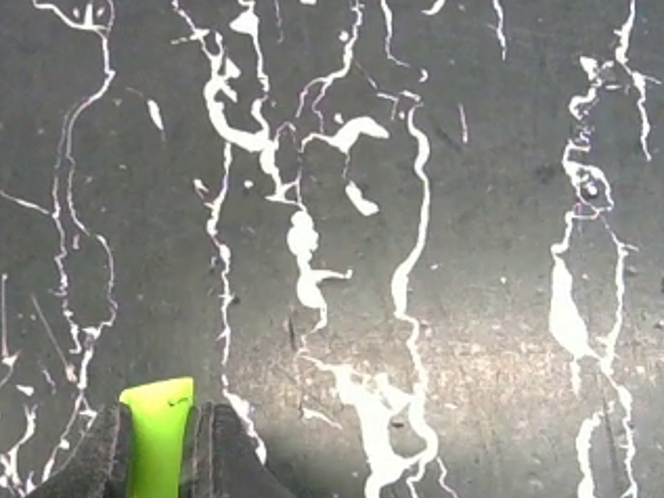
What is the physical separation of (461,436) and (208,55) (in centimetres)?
13.6

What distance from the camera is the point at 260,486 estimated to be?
9.8cm

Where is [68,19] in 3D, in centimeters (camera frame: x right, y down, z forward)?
(-8.6, -7.4, 26.5)

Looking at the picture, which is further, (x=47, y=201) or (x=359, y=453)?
(x=47, y=201)

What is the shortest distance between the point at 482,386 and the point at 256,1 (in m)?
0.134

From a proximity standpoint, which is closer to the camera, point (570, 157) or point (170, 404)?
point (170, 404)

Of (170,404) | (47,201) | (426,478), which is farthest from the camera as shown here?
(47,201)

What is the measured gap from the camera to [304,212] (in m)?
0.243

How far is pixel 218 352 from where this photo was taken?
23.5 centimetres

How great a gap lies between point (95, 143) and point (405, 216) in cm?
9.8

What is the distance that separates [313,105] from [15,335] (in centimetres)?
11.3

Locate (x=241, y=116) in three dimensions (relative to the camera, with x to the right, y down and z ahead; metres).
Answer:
(-0.028, -0.040, 0.252)

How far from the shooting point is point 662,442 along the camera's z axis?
0.726ft

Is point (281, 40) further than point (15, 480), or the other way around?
point (281, 40)

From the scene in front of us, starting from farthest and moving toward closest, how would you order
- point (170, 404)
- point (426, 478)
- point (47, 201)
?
point (47, 201), point (426, 478), point (170, 404)

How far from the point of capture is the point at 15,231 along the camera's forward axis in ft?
0.814

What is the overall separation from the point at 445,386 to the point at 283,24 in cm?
11.9

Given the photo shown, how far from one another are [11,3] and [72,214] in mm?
78

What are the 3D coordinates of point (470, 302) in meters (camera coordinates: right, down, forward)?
(0.037, 0.015, 0.234)

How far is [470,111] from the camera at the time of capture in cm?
24.7

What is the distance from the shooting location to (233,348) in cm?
23.5

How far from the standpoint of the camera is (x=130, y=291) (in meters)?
0.241

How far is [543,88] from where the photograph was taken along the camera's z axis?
24.7 cm
